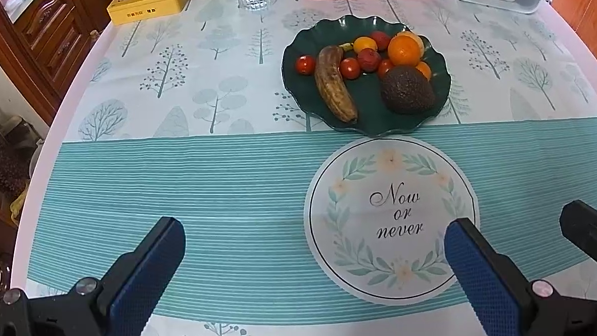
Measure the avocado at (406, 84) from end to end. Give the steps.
True size ≈ 6.0 cm
Edges: (406, 65), (408, 113)
Size in the image = √((408 - 406)² + (113 - 65)²) = 48 px
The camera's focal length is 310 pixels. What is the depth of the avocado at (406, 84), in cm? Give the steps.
Distance from the camera = focal length · true size / size in the image = 310 · 6.0 / 48 = 38.8 cm
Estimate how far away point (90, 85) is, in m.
0.47
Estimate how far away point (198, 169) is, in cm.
36.6
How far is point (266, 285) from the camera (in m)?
0.29
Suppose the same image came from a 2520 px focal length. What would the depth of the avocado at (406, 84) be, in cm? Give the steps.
Distance from the camera = focal length · true size / size in the image = 2520 · 6.0 / 48 = 315.0 cm
